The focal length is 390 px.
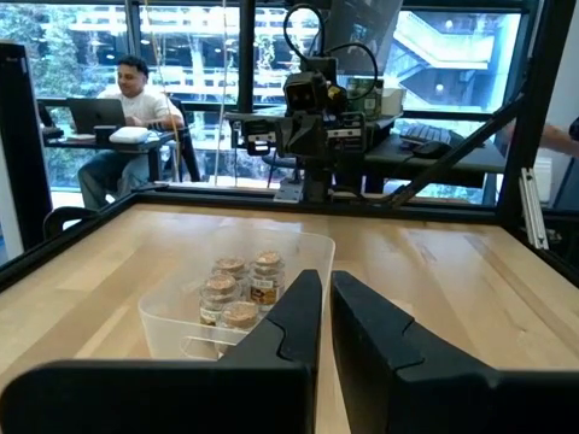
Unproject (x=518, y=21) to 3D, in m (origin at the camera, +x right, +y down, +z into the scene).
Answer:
(1.845, -1.583, 3.190)

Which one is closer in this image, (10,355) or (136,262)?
(10,355)

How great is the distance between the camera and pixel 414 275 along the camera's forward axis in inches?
20.96

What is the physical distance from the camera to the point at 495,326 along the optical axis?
421mm

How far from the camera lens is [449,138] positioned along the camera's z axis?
1226mm

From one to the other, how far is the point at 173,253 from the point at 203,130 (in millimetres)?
2726

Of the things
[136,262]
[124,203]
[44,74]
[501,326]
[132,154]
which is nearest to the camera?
[501,326]

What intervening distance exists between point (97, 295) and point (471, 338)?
410 millimetres

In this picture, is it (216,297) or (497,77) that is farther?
(497,77)

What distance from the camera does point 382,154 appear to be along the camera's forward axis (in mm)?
1119

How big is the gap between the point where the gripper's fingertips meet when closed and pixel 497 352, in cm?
34.9

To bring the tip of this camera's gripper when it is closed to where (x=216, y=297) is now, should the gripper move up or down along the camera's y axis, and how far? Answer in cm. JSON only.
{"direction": "down", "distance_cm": 5.3}

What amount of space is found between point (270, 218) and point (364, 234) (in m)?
0.174

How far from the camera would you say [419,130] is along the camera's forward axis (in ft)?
4.309

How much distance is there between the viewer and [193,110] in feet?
10.165

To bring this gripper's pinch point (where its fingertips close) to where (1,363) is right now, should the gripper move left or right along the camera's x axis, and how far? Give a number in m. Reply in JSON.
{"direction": "left", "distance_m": 0.261}

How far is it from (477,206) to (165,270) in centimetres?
63.9

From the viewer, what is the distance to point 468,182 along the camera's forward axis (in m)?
1.070

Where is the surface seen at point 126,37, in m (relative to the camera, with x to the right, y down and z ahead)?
(-1.320, -1.446, 3.108)

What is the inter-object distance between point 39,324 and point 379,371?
16.92 inches

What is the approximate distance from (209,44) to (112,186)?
59.84 inches

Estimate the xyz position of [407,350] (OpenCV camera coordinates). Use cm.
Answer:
(1.9, 2.1, 6.3)

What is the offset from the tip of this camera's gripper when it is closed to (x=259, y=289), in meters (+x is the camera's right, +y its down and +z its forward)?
(-0.039, 0.059, 0.313)

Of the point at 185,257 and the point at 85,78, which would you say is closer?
the point at 185,257

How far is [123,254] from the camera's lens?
54.4 cm

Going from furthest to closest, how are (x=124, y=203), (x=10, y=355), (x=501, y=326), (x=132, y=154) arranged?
1. (x=132, y=154)
2. (x=124, y=203)
3. (x=501, y=326)
4. (x=10, y=355)

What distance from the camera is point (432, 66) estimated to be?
3291 mm
